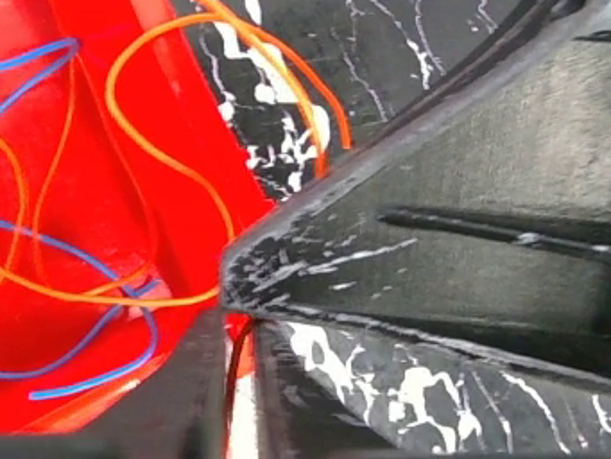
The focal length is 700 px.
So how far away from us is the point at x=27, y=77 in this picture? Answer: I'd estimate 22.6 cm.
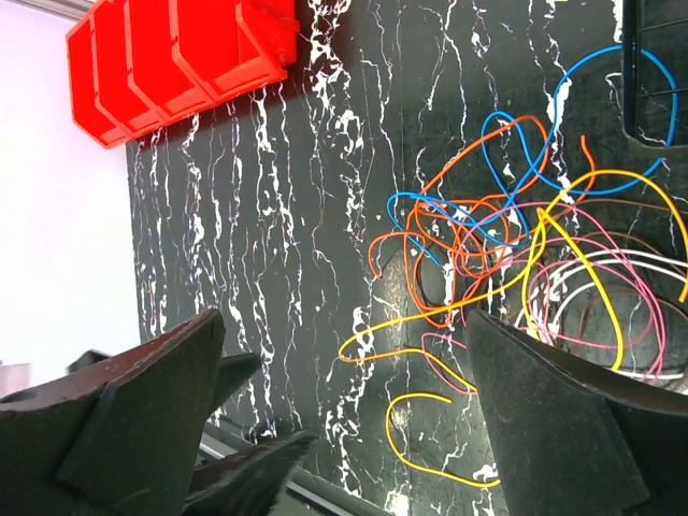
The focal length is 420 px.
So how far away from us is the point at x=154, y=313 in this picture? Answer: I'd estimate 72.6 cm.
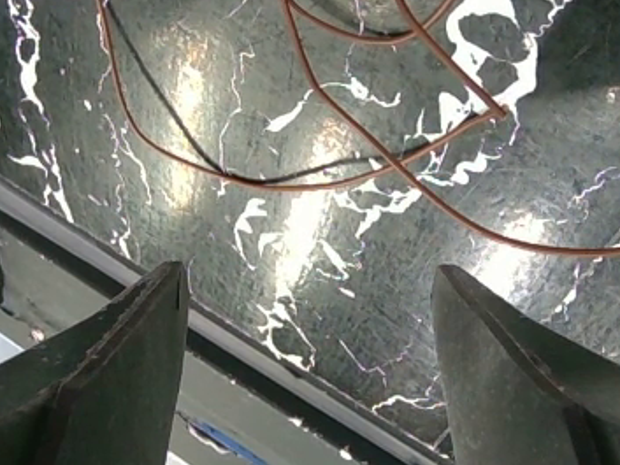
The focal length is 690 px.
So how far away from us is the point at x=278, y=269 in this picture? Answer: I'd estimate 26.5 cm.
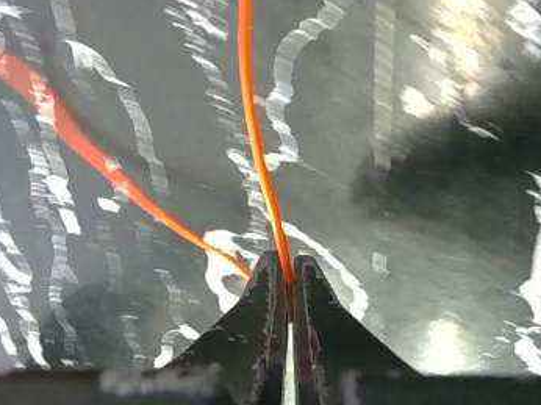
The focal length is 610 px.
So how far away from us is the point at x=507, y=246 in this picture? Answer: I'd estimate 13.9 cm.
